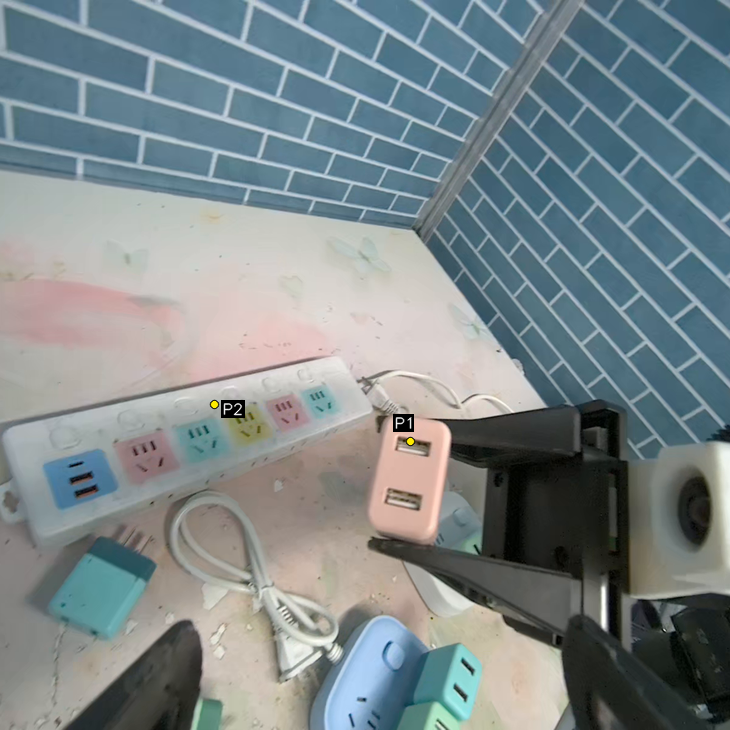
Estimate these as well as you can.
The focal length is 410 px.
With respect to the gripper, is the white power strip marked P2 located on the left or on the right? left
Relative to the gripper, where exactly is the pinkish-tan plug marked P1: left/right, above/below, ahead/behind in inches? 0.4 inches right, 0.2 inches up, 2.5 inches forward
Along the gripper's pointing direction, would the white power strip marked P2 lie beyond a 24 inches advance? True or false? false
